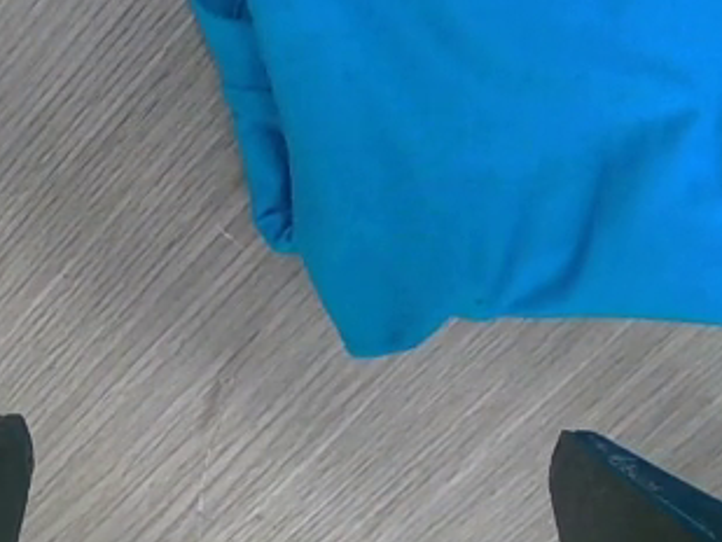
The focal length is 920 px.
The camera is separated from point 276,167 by 221 millimeters.
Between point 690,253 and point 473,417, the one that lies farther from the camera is point 473,417.
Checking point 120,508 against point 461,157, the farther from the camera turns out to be point 120,508.
